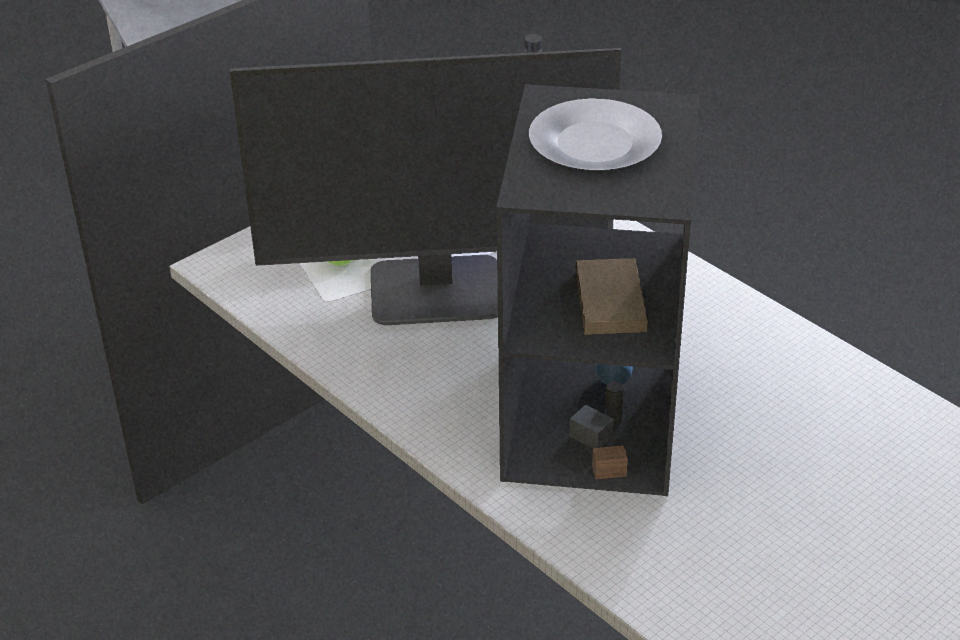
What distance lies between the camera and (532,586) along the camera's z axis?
320.5 centimetres

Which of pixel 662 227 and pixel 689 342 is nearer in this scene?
pixel 689 342

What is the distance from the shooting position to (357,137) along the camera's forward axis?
8.047 feet

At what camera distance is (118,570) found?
128.25 inches

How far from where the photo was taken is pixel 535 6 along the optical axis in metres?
5.132

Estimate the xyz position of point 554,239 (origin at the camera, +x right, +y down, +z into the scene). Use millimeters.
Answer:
(111, -120, 2353)

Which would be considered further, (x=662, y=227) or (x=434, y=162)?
(x=662, y=227)

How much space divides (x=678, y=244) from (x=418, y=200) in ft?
1.468

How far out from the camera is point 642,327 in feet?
7.133

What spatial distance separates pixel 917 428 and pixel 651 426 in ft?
1.317

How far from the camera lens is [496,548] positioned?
3.287m

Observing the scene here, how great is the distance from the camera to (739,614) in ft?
6.909

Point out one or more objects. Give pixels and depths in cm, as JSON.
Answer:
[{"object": "box", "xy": [610, 296], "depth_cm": 220.7}]

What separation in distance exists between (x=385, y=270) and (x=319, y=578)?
0.834 m

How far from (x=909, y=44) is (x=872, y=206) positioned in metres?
0.916

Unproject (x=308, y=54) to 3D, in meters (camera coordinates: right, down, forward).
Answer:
(-0.340, -0.527, 3.127)

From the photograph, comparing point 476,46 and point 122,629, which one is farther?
point 476,46

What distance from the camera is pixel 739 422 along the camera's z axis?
2398 mm
